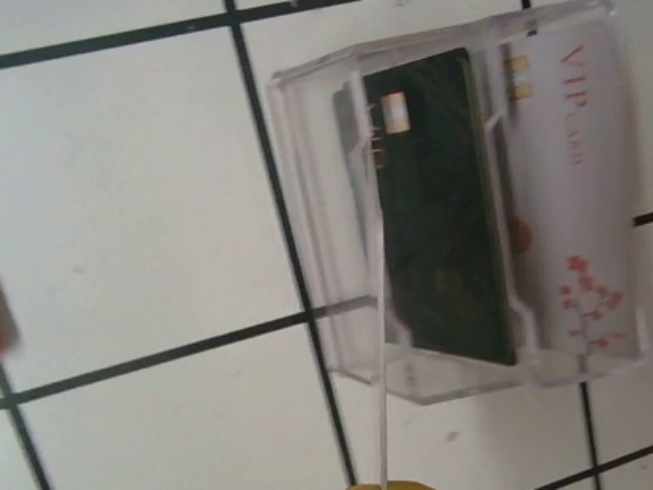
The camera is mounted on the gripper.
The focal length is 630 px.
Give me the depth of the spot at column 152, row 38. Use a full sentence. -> The spot at column 152, row 38 is at a depth of 7.8 inches.
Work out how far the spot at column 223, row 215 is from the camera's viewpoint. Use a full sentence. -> From where the picture was taken, the spot at column 223, row 215 is about 8.2 inches away.
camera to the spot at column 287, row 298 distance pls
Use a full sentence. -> The image puts the spot at column 287, row 298 at a depth of 8.5 inches.
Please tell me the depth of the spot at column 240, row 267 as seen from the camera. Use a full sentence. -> From the viewpoint of this photo, the spot at column 240, row 267 is 8.3 inches away.
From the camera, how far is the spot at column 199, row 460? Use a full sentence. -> The spot at column 199, row 460 sits 8.6 inches from the camera.
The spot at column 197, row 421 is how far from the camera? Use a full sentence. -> From the viewpoint of this photo, the spot at column 197, row 421 is 8.5 inches away.
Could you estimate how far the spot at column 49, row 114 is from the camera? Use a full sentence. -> The distance from the camera to the spot at column 49, row 114 comes out to 7.7 inches.
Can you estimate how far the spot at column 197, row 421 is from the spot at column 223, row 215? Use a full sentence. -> Between the spot at column 223, row 215 and the spot at column 197, row 421, the distance is 2.8 inches.
